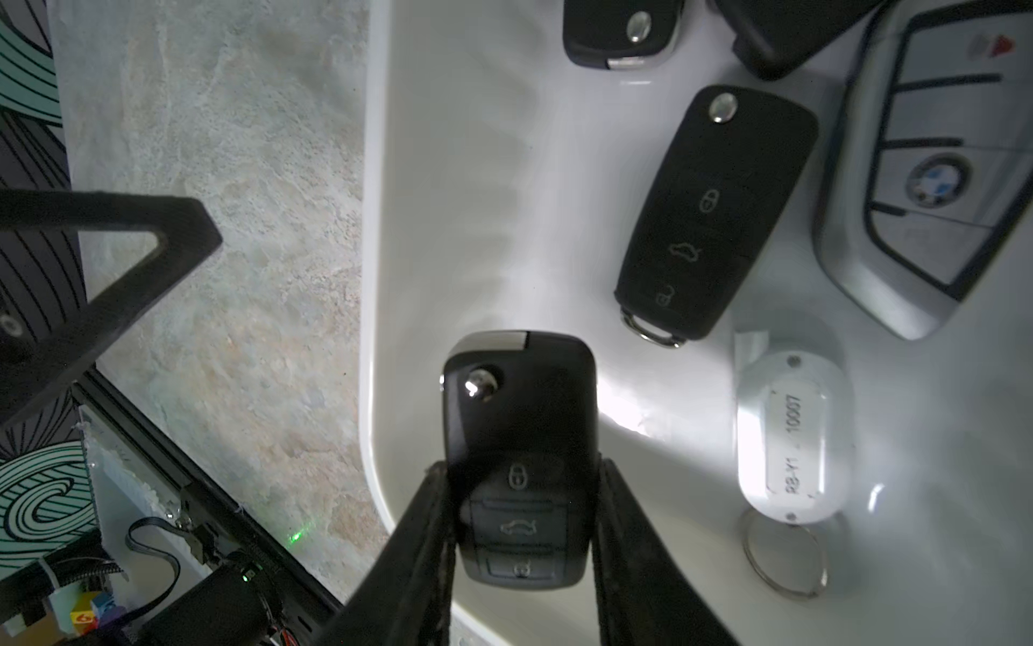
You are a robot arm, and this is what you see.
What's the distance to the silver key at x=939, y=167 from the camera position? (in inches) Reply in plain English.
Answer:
The estimated depth of the silver key at x=939, y=167 from the camera is 3.3 inches.
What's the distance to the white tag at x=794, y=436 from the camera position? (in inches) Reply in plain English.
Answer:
The estimated depth of the white tag at x=794, y=436 from the camera is 4.3 inches.
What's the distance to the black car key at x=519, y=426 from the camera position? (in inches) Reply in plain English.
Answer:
The estimated depth of the black car key at x=519, y=426 from the camera is 3.4 inches.
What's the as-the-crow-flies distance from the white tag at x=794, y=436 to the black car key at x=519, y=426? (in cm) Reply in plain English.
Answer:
Straight-line distance, the white tag at x=794, y=436 to the black car key at x=519, y=426: 8.6 centimetres.
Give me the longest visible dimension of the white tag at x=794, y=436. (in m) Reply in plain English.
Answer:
From one end to the other, the white tag at x=794, y=436 is roughly 0.054 metres.
